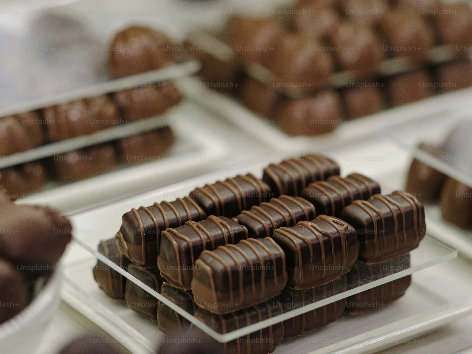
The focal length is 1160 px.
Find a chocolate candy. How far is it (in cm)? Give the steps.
Position in the image: (239, 275)
Edges: (192, 292), (285, 258)
Apparent span = √((285 − 192)² + (292 − 258)²) = 99 px
True span ≈ 3.3 cm
Distance from the camera = focal length × true span / apparent span = 1160 × 3.3 / 99 = 38.7 cm
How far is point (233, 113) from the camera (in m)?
0.581
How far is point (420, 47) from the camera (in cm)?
58.2
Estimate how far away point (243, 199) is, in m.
0.421
